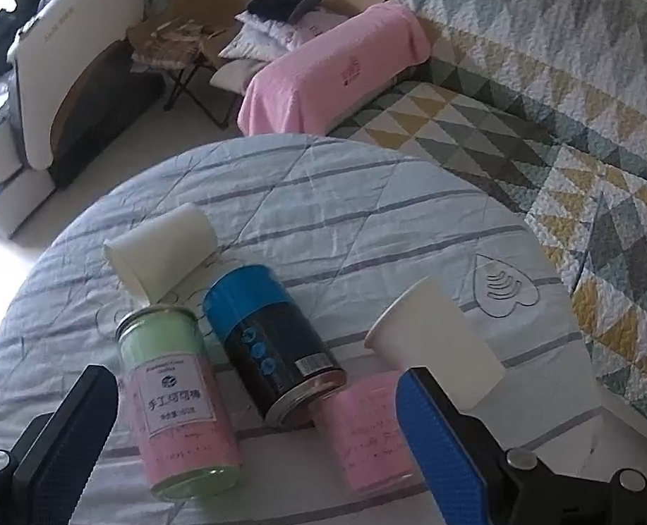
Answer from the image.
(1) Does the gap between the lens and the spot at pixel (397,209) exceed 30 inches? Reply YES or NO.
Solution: NO
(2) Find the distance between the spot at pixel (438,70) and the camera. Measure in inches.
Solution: 47.2
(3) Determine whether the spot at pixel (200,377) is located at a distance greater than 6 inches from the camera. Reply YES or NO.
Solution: YES
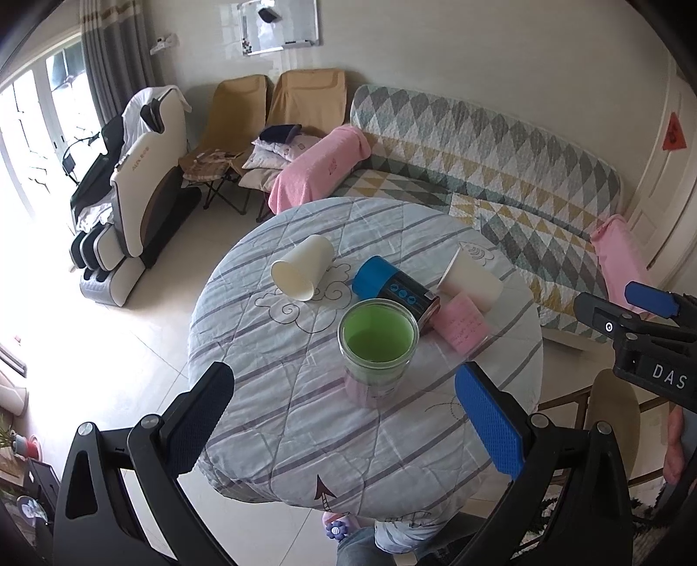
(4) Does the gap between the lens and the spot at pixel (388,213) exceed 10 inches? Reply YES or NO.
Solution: YES
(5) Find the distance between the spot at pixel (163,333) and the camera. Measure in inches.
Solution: 45.6
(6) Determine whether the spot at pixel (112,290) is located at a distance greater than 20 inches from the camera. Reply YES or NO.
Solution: YES
